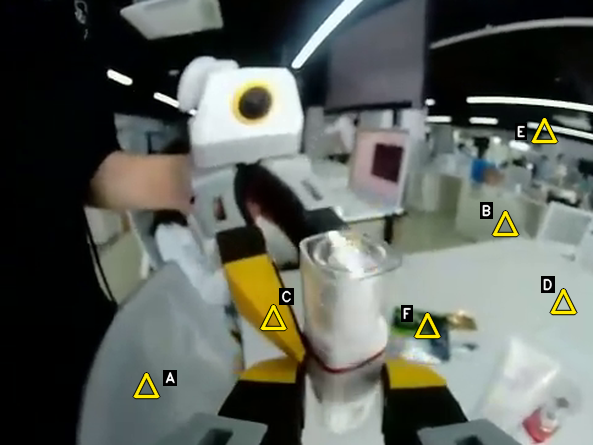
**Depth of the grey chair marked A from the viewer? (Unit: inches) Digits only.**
7.9

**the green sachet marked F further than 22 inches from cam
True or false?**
false

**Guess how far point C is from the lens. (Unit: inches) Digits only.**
3.9

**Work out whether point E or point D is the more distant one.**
point E

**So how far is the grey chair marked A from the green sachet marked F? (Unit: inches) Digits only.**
18.7

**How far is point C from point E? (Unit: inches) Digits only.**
190.0

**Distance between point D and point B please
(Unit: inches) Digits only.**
85.9

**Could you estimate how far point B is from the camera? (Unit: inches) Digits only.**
79.9

